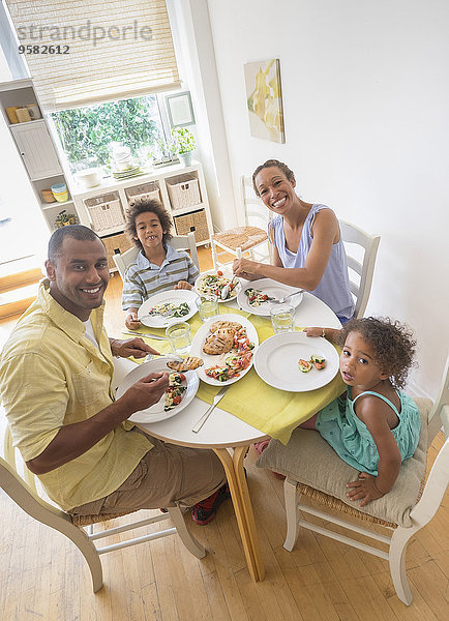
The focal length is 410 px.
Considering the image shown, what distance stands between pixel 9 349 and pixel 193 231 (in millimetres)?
3134

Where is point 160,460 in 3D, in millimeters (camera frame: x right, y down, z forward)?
(-226, 531, 1438)

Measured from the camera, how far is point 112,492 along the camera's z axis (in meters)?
1.36

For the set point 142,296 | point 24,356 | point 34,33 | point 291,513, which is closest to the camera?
point 24,356

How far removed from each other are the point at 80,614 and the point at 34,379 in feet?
3.50

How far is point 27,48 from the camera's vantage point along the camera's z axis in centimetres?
328

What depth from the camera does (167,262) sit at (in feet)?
6.93

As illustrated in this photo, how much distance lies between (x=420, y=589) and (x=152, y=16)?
434 centimetres

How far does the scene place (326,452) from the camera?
133cm

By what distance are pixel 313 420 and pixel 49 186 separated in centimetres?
339

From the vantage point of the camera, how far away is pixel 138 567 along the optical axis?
1.66 m

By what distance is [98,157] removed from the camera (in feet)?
13.3

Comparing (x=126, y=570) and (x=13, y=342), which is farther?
(x=126, y=570)

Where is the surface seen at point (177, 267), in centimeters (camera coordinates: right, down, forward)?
(-25, -23, 212)

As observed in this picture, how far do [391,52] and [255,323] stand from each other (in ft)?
4.25

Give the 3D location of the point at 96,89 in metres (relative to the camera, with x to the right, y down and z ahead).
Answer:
(-1.14, -1.97, 3.61)

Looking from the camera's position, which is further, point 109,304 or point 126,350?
point 109,304

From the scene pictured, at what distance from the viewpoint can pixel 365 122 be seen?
199 cm

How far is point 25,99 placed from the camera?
11.2ft

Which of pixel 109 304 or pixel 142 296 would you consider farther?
pixel 109 304

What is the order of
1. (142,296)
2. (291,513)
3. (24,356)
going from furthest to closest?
(142,296)
(291,513)
(24,356)

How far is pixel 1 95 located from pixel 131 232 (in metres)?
2.20

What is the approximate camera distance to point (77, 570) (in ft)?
5.53
